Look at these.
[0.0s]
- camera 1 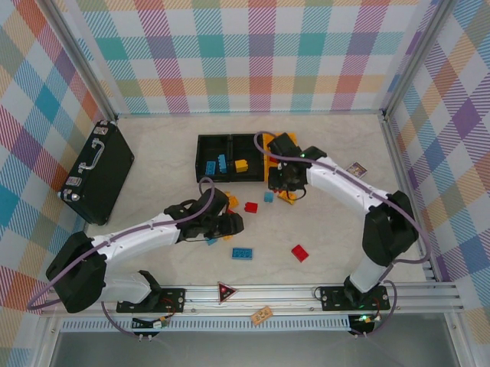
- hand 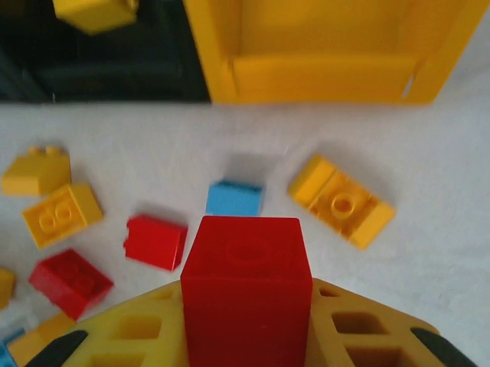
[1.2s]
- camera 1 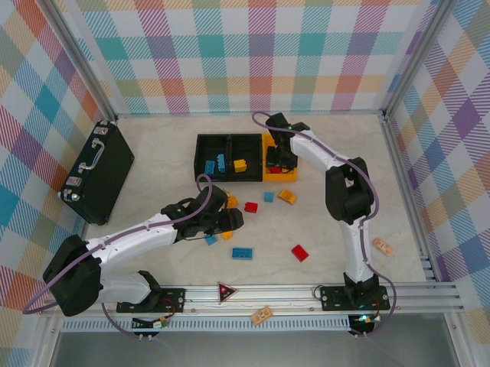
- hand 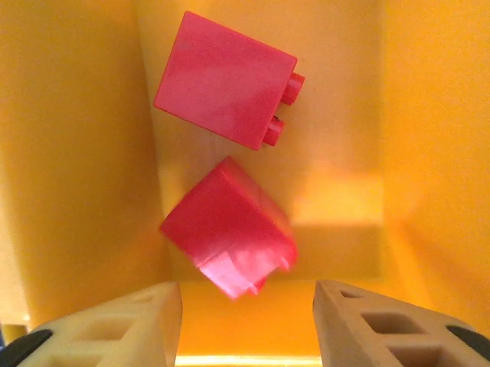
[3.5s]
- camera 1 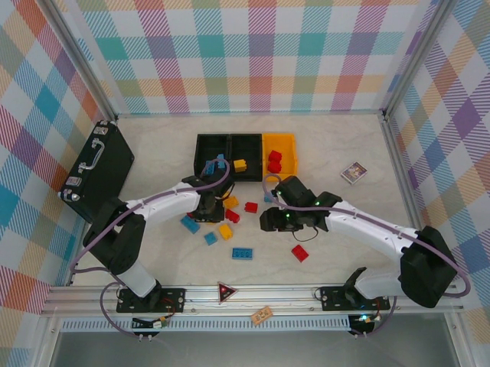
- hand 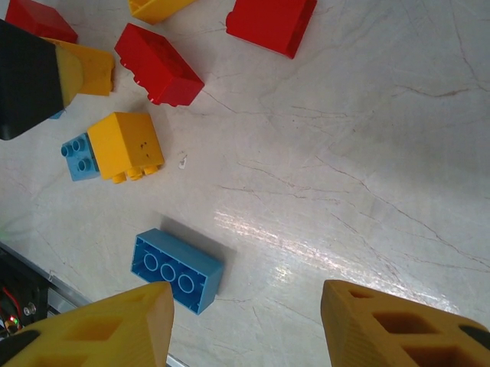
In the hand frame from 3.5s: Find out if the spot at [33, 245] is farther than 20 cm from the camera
yes
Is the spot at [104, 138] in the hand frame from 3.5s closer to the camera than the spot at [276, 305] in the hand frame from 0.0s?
no
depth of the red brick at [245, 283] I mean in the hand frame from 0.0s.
6.6 cm
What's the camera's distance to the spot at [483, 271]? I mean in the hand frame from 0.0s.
18.9 cm
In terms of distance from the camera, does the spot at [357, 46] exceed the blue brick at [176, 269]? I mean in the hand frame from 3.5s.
no
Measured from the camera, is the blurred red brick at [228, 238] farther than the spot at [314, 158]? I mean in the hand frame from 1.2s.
no
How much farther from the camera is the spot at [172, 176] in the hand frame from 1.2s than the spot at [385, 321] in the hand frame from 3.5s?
6.2 cm
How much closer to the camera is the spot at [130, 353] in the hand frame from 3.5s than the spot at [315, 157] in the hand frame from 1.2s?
6.4 cm
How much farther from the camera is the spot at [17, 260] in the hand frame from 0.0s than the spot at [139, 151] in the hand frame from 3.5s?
5.1 cm
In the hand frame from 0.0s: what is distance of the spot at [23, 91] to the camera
19.2 cm
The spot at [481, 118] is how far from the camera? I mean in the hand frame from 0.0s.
17.9 cm
